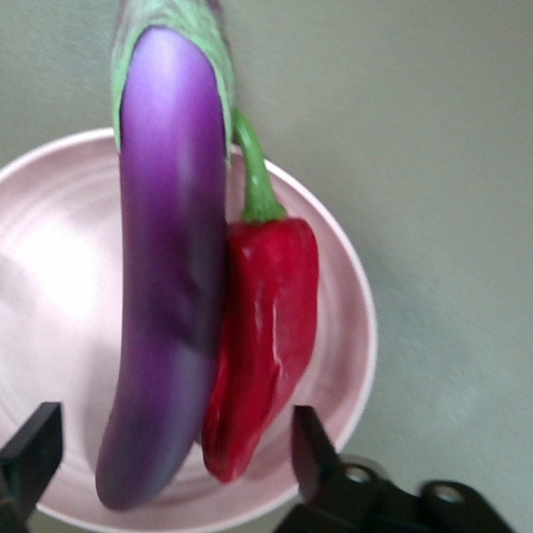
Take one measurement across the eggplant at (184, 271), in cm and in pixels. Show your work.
Real span ≈ 3.5 cm
Endpoints: (124, 267), (223, 274)
Span in the image = √((223 - 124)² + (274 - 267)²) = 99 px
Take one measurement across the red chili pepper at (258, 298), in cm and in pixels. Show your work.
Real span ≈ 3.6 cm
Endpoints: (226, 295), (316, 304)
Span in the image = √((316 - 226)² + (304 - 295)²) = 90 px
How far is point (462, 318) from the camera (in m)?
0.22
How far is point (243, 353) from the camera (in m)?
0.17
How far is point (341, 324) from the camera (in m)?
0.20
